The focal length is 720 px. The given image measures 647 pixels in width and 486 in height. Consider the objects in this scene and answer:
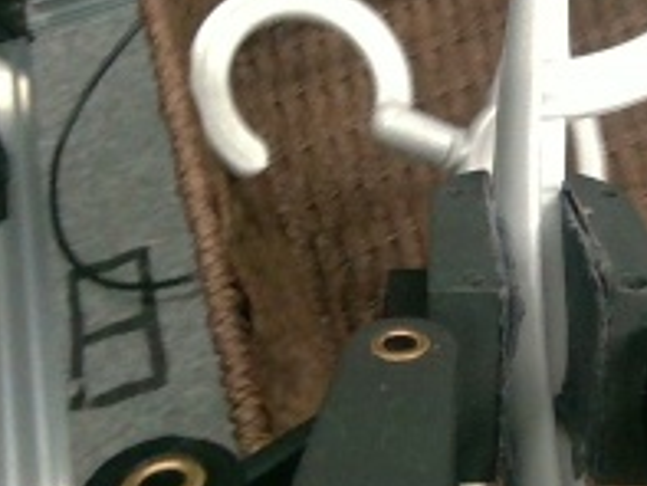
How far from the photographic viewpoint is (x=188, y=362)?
102.1 cm

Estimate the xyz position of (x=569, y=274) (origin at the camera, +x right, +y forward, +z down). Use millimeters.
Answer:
(32, 90, 4)

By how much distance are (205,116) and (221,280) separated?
0.189ft

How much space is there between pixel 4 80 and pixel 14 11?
4.91 inches

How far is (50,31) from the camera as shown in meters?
1.296

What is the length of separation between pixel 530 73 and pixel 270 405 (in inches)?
3.61

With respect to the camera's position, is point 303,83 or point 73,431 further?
point 73,431

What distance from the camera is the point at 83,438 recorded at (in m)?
1.012

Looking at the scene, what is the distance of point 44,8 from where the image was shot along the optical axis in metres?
1.319

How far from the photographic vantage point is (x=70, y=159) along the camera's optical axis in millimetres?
1186

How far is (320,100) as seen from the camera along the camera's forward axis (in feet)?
1.007

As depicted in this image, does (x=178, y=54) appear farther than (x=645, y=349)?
Yes

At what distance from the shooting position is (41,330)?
108.2cm

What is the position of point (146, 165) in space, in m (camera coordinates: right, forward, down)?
(-0.264, 1.154, -0.120)

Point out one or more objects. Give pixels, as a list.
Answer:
- white hanger (530, 103)

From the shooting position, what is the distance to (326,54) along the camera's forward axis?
1.032 feet

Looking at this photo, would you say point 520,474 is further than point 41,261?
No

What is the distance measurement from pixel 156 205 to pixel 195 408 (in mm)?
313
